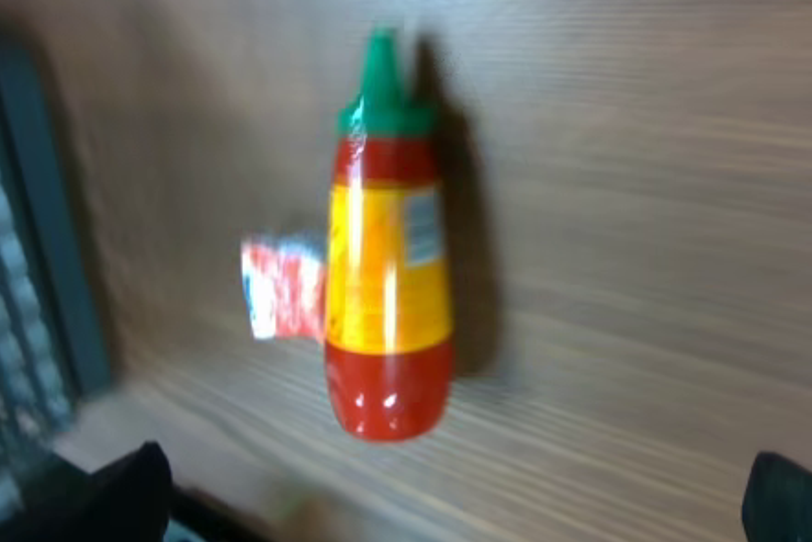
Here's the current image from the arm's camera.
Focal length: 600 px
Query: I need the approach-axis distance from the fingertips to the bottle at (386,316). I need it in cm.
Result: 15.5 cm
Query: For alignment with the bottle, is a rightward move of the end effector required?
Result: no
